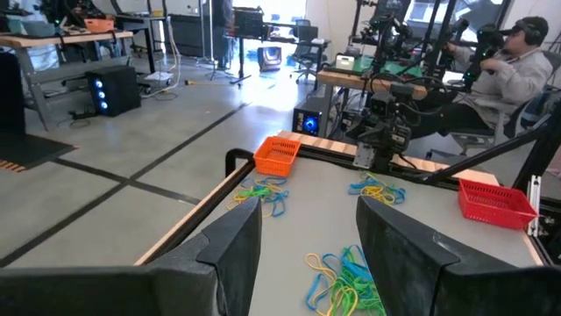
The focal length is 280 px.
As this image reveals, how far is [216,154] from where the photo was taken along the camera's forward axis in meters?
2.539

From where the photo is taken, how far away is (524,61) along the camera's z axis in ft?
5.915

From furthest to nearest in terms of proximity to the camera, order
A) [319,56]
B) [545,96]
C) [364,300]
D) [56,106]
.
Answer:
[319,56]
[56,106]
[545,96]
[364,300]

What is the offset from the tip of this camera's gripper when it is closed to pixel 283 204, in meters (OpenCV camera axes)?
(-0.009, 0.091, 0.600)

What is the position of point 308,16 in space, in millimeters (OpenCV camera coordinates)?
(345, -1990, 3895)

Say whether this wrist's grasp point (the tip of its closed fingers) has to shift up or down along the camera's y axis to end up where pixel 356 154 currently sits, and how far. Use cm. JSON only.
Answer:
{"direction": "up", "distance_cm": 4.0}

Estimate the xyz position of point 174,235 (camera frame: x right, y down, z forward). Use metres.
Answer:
(-0.221, 0.153, 0.577)

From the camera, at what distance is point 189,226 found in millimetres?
605

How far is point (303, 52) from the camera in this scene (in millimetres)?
4165

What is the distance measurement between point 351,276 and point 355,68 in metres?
1.624

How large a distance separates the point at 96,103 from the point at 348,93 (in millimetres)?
2633

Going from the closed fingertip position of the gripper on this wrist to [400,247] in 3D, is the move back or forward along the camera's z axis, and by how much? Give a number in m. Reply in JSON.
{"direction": "back", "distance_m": 0.036}

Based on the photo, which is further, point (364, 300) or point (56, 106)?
point (56, 106)

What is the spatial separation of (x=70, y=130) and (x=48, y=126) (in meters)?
0.183

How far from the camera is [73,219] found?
5.633ft

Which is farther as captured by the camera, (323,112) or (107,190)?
(323,112)

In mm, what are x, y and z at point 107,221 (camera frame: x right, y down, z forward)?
(-1075, 372, 1722)

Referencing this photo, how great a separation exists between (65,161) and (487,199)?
2.750 metres

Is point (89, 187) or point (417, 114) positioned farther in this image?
point (89, 187)

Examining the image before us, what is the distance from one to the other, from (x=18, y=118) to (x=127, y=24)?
167.5 centimetres

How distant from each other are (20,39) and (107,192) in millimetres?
1532

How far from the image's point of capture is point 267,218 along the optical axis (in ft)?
2.178

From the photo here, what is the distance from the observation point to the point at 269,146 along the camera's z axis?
91.4 centimetres

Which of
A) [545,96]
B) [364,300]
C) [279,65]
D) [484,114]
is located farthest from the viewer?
[279,65]

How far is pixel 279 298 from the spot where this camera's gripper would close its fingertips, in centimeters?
43.6

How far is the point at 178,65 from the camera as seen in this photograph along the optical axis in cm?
465.1

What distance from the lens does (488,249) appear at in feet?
2.043
